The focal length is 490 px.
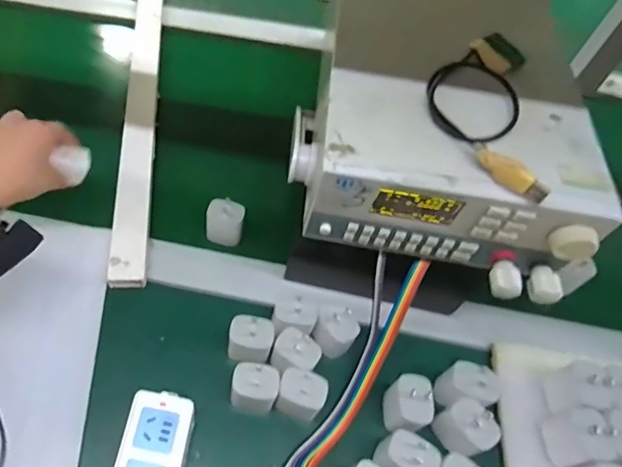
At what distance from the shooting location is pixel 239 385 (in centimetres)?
42.1

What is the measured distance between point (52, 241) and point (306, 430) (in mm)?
313

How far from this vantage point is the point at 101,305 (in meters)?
0.474

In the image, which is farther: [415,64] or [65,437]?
[415,64]

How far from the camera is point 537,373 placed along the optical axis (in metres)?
0.513

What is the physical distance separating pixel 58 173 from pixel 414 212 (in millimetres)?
337

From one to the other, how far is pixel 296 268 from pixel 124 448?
9.58 inches

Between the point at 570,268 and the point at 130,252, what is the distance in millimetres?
473

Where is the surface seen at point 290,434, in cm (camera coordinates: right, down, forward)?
(-2.1, 18.2, 45.0)

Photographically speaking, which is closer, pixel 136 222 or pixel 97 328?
pixel 97 328

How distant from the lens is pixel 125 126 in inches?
23.46

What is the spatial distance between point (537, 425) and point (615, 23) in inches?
21.80

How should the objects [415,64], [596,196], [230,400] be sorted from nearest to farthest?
[596,196], [230,400], [415,64]

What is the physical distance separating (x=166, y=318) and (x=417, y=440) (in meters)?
0.251

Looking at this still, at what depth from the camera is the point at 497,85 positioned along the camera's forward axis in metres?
0.443

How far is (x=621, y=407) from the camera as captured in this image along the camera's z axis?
0.470m

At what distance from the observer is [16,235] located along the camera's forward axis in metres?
0.382

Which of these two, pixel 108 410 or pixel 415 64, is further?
pixel 415 64

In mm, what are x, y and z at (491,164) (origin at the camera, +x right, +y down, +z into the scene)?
(126, -50, 381)

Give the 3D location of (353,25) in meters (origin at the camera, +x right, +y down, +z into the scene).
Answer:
(0.037, -0.197, 0.474)

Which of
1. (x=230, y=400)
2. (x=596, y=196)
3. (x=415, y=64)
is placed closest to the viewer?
(x=596, y=196)

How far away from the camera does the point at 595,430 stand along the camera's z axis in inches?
17.26

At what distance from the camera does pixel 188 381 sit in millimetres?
461
